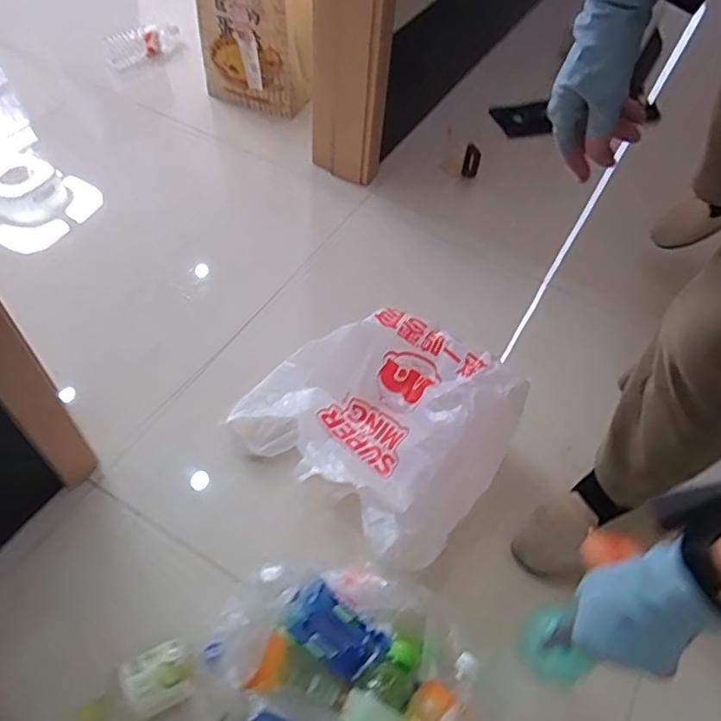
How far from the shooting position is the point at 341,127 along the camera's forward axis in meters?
1.258

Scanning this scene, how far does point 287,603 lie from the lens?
669 mm

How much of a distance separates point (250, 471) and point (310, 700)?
407mm

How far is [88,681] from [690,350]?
2.702 ft

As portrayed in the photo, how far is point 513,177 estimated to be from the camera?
158.7 centimetres

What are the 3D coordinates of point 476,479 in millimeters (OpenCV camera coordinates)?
(174, 179, 883)

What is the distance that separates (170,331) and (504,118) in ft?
3.458

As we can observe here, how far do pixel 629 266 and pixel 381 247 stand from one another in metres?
0.567

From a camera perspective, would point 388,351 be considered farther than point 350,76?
No

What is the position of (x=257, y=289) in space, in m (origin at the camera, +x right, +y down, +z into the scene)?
(-0.221, -0.152, 1.262)

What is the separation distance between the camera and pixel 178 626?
0.848 m

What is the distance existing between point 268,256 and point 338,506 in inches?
24.82

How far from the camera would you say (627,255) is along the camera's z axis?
4.015 feet

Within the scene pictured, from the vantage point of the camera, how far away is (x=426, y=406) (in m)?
0.859

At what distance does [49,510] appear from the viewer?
879 millimetres

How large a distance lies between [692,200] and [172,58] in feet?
4.771

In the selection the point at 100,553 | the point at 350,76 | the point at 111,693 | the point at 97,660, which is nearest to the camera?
the point at 111,693

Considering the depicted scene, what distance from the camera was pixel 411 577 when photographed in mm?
817

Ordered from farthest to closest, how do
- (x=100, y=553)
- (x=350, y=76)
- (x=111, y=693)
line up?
(x=350, y=76), (x=100, y=553), (x=111, y=693)

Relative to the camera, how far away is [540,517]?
88.8cm

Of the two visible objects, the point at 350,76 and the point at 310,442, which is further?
the point at 350,76

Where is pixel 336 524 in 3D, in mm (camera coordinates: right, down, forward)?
(-34, 238, 855)

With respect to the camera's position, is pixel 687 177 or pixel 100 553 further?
pixel 687 177
